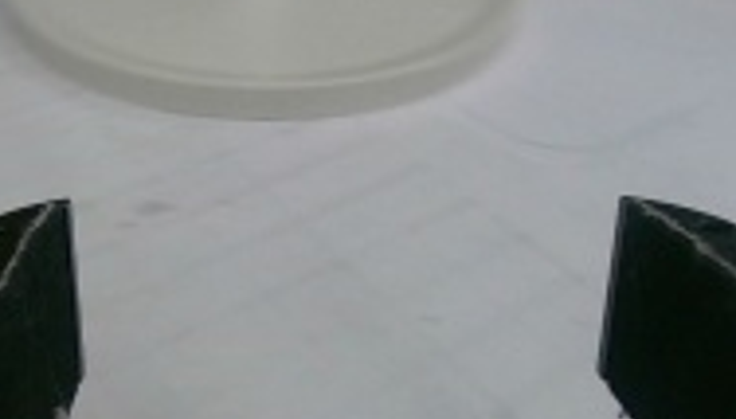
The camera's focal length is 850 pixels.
quick q: the spot at column 315, row 244 under 0.6 m from the cam? Reply YES or NO. YES
What's the depth to the spot at column 88, row 127? 0.264 m
Compute the depth of the spot at column 350, row 350 in camera coordinates. 0.203 m
I'd like the distance from the camera to the spot at column 68, row 158. 0.251 m
Calculate the distance from the spot at column 315, row 244 to the spot at column 350, row 350. 0.038 m
Okay, the spot at column 456, row 162 versus the spot at column 377, row 397: which one's closer to the camera? The spot at column 377, row 397
How far into the scene is the spot at column 503, row 409, counting from the camera? 0.194 m
Now find how far the spot at column 503, row 409 is from the spot at column 456, row 162. 0.094 m
